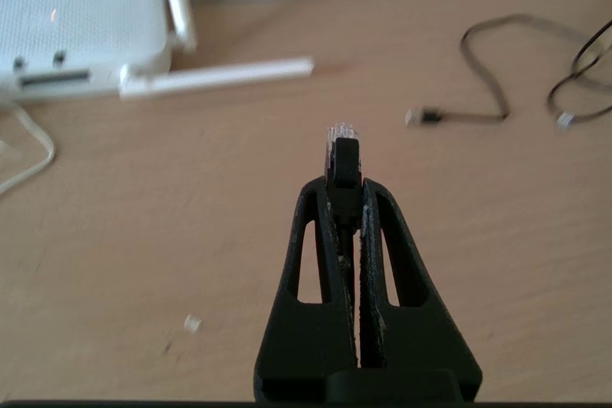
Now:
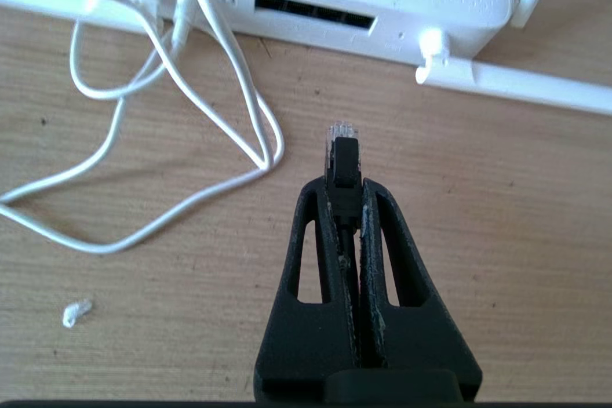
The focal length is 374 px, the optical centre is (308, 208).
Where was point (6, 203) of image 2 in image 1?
out of view
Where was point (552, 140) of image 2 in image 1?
[229, 106]
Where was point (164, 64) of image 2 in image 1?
out of view
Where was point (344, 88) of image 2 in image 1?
[90, 114]
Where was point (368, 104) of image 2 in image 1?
[105, 118]
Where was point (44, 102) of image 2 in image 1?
out of view
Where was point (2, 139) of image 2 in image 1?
out of view
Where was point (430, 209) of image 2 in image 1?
[143, 163]
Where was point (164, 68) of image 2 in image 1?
out of view
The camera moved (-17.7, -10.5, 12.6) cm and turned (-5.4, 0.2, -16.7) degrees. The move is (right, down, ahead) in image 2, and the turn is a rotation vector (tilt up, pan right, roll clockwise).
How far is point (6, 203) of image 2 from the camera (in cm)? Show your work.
Match in image 1: out of view, so can't triangulate
Depth ≈ 14.5 cm
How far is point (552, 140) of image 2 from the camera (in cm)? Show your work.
Match in image 1: (229, 106)
Lens distortion: small
Corrected for the turn = (229, 106) rotated by (5.4, -0.2, 16.7) degrees = (264, 48)
Disparity in x = 264 - 552 = -288 px
Pixels from centre = 264 - 308 = -44 px
Depth = (focal length · move right - pixels from centre · move ahead) / disparity = (374 · (-17.7) - (-44) · 12.6) / (-288) = (-6619.8 - (-554.4)) / (-288) = -6065.4 / (-288) = 21.1 cm
